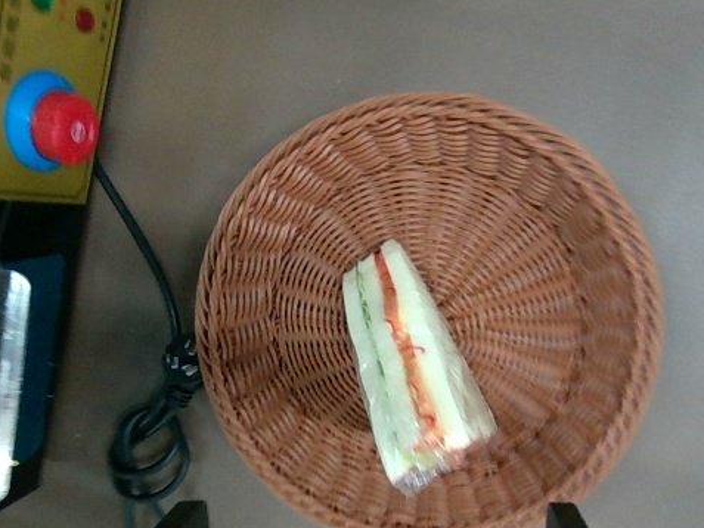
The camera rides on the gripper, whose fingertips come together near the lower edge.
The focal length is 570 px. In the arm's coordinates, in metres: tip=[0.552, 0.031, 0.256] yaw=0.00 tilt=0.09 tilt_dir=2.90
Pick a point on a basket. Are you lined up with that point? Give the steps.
Basket: pixel (568, 261)
Spot straight below the gripper: (425, 381)
Gap right in the image ≈ 0.091 m
Gap up in the image ≈ 0.061 m
Image right, in the arm's axes = (cos(yaw), sin(yaw)) = (cos(0.00), sin(0.00)) = (1.000, 0.000)
Image up, in the arm's axes = (-sin(yaw), cos(yaw)) = (0.000, 1.000)
Move = gap right * image right + gap up * image up = 0.091 * (1.000, 0.000) + 0.061 * (0.000, 1.000) = (0.091, 0.061) m
Target = tip + move = (0.552, 0.031) + (0.091, 0.061) = (0.643, 0.092) m
Distance to move = sqrt(0.091^2 + 0.061^2) = 0.110 m
Lined up (within 0.02 m)? 0.110 >= 0.02, so no
